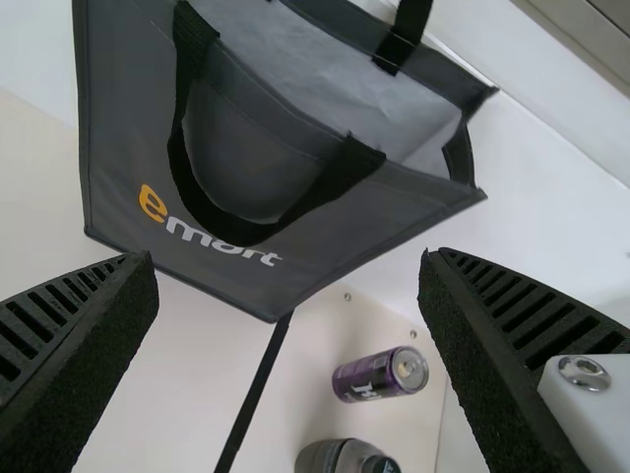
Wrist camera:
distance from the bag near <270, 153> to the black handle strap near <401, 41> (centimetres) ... 15.2
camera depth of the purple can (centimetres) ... 46.1
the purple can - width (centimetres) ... 5.3
